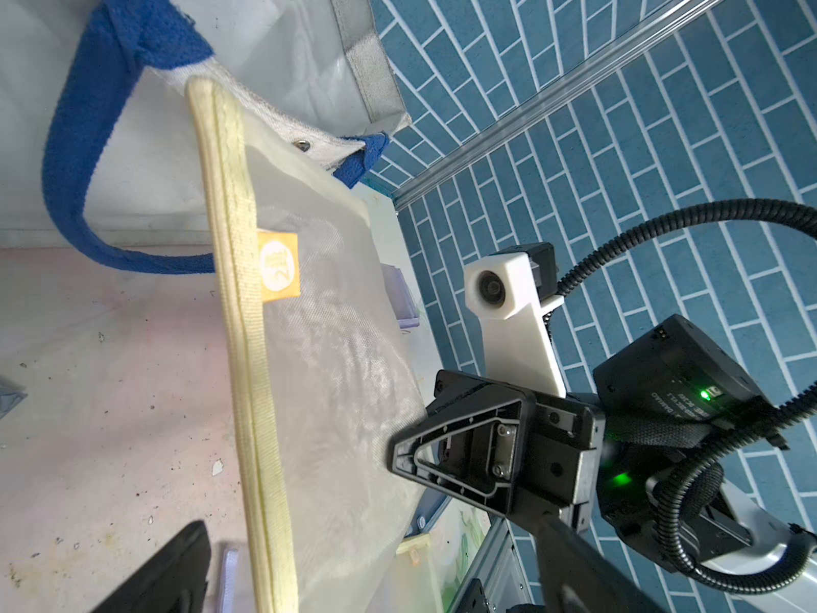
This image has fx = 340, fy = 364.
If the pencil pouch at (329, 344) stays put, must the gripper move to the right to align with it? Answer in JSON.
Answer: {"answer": false}
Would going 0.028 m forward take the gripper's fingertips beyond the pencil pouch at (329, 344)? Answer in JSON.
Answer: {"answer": false}
